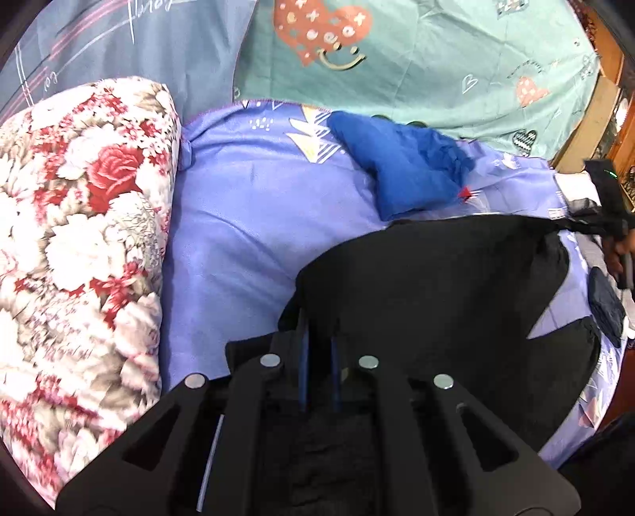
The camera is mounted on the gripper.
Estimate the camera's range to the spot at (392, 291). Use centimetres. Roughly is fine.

15

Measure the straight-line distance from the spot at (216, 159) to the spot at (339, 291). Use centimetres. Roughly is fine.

24

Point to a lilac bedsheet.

(246, 222)

